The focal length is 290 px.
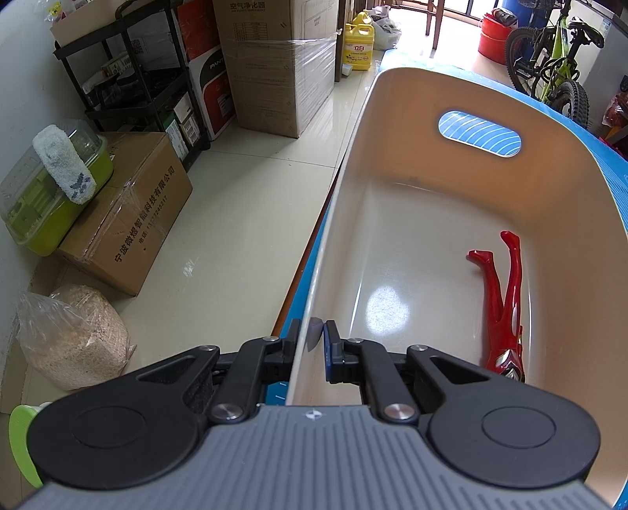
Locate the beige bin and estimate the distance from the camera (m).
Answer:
(392,165), 0.251 m

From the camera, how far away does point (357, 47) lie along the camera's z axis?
3.442ft

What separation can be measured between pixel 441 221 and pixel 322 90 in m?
0.921

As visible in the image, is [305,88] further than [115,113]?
Yes

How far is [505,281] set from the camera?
8.58 inches

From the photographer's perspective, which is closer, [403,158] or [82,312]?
[403,158]

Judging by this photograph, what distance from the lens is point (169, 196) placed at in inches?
28.47

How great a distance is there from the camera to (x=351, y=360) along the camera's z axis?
0.305ft

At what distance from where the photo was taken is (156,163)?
637 mm

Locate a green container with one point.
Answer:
[44,188]

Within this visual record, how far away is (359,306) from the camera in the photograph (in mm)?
211

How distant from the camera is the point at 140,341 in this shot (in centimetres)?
62.4

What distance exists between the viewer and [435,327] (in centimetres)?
20.3

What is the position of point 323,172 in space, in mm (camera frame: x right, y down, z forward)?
(31, -254, 858)

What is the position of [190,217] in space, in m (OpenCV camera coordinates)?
(-0.351, -0.115, 0.789)

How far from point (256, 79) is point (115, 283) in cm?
69.1

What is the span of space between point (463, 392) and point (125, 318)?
0.802 metres

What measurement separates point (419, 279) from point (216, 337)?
545 mm

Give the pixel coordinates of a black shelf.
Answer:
(130, 67)

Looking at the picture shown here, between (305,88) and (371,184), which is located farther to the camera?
(305,88)
